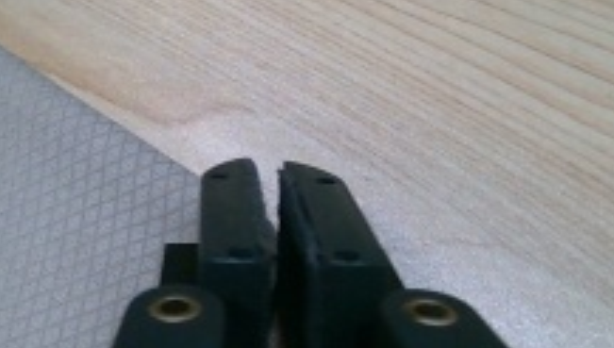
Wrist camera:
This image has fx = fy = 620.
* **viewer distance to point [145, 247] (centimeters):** 9.9
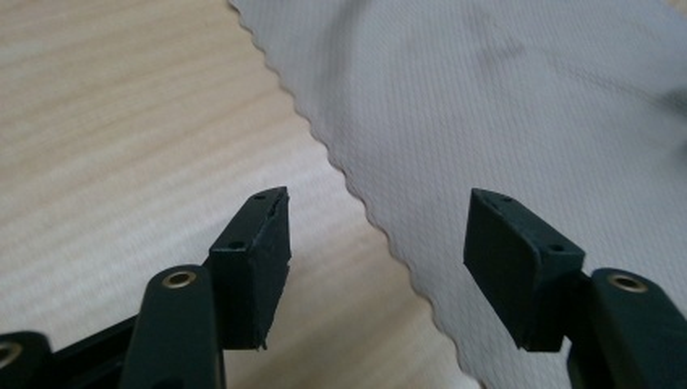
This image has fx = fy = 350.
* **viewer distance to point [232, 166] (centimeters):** 12.9
